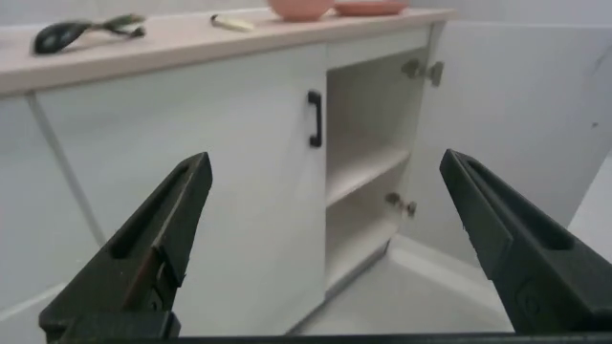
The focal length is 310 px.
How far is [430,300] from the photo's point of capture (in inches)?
37.08

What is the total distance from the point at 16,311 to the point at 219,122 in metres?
0.311

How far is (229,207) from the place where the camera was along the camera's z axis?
492mm

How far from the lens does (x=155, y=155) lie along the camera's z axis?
1.250ft

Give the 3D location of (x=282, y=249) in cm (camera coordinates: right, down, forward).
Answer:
(-4.5, 14.9, 62.7)

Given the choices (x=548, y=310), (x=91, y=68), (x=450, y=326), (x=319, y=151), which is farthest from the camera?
(x=450, y=326)

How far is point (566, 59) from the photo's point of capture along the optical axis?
0.616 metres

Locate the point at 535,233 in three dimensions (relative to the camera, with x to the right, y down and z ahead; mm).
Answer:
(64, 16, 86)

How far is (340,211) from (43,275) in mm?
868

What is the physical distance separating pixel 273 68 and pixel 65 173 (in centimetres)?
28.3

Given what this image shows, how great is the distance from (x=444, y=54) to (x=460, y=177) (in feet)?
2.506

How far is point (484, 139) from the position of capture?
76.7 centimetres

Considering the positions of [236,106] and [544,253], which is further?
[236,106]

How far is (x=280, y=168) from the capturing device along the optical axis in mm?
535

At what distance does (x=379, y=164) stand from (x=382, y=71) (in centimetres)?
26.5

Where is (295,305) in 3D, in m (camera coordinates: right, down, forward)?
(-0.024, 0.309, 0.742)

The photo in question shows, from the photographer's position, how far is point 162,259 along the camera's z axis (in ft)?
0.273

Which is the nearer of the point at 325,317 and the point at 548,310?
the point at 548,310

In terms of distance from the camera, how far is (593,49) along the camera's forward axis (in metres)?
0.588

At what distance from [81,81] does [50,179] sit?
0.106 metres

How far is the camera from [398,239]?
107.5 centimetres

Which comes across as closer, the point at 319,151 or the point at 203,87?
the point at 203,87

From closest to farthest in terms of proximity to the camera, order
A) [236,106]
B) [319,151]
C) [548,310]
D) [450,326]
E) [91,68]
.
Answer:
[548,310]
[91,68]
[236,106]
[319,151]
[450,326]
